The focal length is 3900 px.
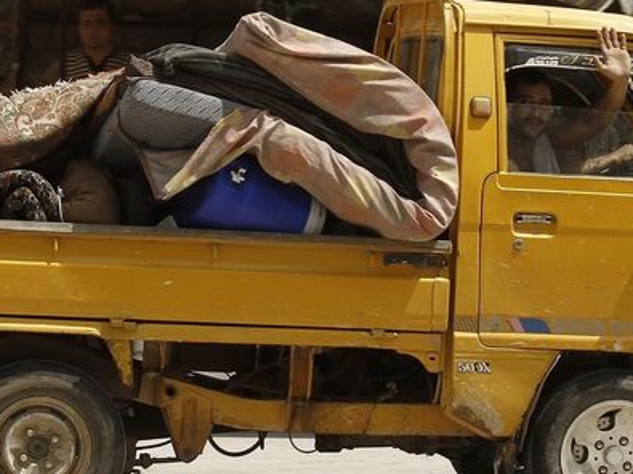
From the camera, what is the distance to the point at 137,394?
15.0 metres

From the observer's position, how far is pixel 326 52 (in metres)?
14.8

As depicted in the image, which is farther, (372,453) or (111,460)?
(372,453)

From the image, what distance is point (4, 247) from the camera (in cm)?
1424

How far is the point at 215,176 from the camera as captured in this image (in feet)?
47.6

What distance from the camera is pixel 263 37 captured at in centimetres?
1475

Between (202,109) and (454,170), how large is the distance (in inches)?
38.9

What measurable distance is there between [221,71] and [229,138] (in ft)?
1.75

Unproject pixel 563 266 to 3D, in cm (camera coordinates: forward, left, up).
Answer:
(1515, -96, -12)

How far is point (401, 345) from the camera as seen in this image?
14.8m

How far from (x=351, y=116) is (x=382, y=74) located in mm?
205

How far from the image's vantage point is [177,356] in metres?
15.2

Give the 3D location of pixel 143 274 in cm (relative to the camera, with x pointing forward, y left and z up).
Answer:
(1439, 64, -14)

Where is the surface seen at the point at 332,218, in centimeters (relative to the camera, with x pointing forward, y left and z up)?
(1491, -6, 7)

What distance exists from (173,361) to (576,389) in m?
1.61

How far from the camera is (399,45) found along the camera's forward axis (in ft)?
53.8

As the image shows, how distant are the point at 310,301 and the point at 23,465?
4.09ft

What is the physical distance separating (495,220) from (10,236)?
200 cm

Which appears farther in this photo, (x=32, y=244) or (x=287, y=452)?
(x=287, y=452)

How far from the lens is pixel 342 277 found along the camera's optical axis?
1465cm
